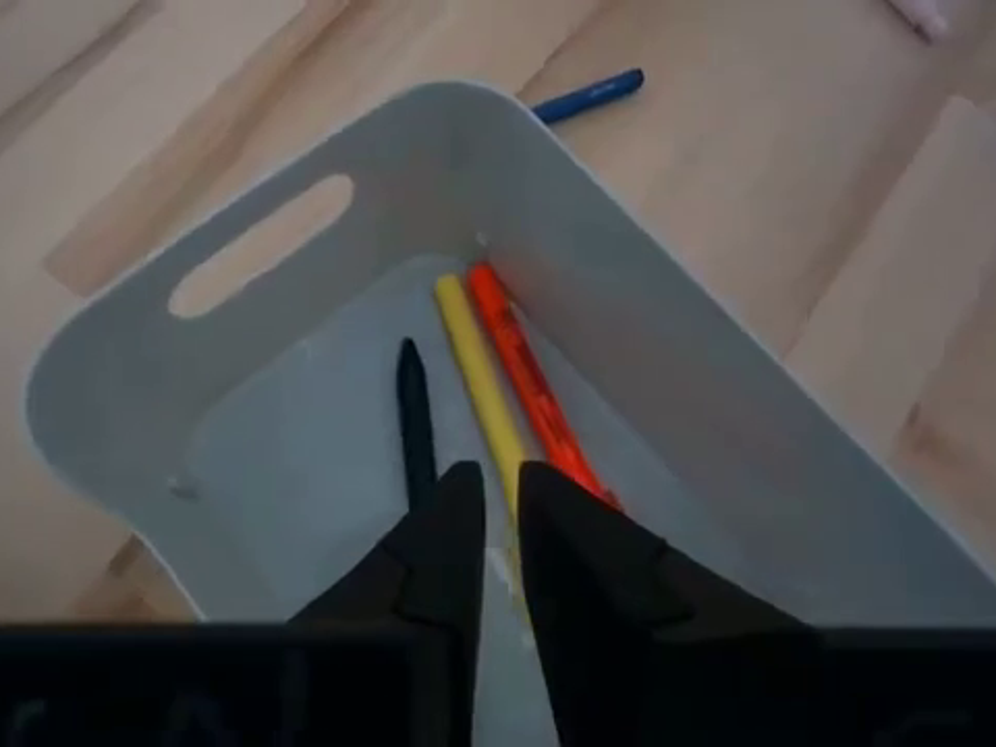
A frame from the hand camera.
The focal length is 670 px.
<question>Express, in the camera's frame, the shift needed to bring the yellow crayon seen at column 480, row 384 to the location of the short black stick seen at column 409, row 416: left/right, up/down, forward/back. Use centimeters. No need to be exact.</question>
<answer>left: 2; down: 1; back: 0</answer>
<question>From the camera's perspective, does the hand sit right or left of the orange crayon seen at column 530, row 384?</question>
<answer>left</answer>
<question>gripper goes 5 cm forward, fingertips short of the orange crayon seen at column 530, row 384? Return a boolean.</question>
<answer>True</answer>
